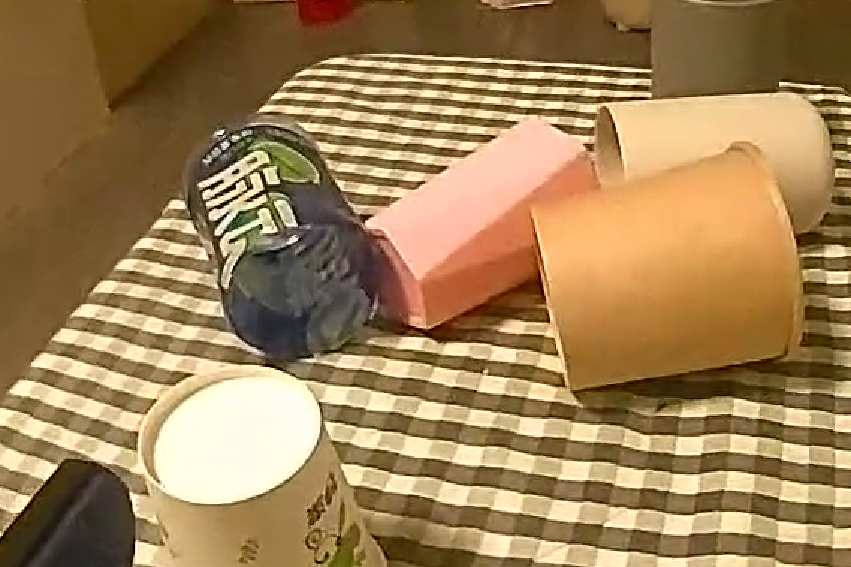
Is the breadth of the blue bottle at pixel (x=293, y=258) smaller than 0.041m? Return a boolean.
false
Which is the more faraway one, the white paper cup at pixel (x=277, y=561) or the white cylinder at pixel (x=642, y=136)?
the white cylinder
